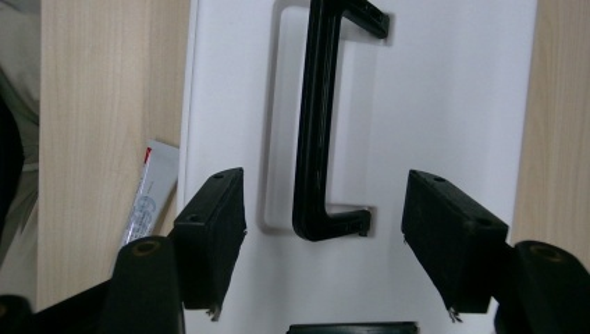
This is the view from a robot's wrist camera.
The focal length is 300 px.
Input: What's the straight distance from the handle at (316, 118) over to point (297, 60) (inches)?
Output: 1.5 inches.
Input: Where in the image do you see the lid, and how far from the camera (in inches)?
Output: (445, 89), 6.0 inches
